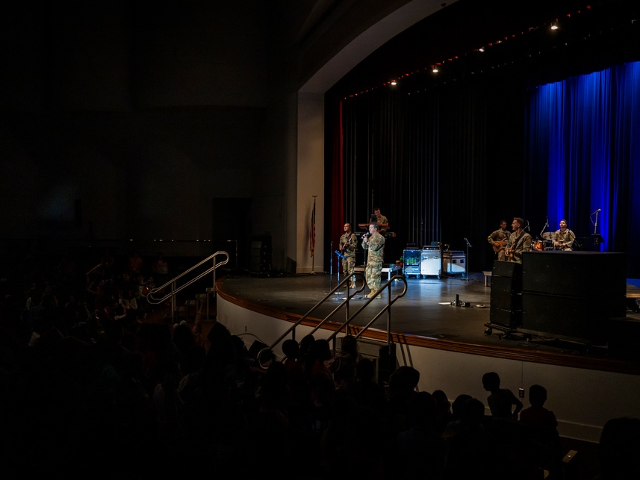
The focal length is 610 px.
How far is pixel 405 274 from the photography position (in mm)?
14854

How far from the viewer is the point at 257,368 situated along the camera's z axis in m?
5.52

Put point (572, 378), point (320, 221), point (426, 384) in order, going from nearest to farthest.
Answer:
point (572, 378) < point (426, 384) < point (320, 221)

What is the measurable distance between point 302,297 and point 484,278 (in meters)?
5.74

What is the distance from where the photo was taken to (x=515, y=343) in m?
6.53

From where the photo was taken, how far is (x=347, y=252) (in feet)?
38.4

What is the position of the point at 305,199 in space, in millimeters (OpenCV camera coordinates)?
(-391, -1061, 16091)

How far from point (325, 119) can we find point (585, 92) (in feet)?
21.0

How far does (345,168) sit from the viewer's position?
1613 cm

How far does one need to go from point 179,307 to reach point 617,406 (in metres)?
8.95

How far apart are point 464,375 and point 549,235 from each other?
617 centimetres

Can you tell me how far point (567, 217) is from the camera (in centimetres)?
1446

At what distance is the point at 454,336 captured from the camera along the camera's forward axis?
6.97 metres

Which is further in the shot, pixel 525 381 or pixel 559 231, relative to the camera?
pixel 559 231

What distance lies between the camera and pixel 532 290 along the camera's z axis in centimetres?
664

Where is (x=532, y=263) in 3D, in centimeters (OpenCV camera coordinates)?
(233, 26, 664)

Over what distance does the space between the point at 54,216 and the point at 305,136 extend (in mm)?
8428

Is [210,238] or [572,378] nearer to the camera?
[572,378]

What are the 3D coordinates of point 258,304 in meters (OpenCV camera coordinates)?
(-0.99, 1.04, 9.82)

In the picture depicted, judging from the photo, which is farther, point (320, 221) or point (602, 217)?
point (320, 221)

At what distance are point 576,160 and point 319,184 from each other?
252 inches

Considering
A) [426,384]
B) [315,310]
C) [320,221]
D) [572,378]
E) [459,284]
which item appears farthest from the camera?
[320,221]

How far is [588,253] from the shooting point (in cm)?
612
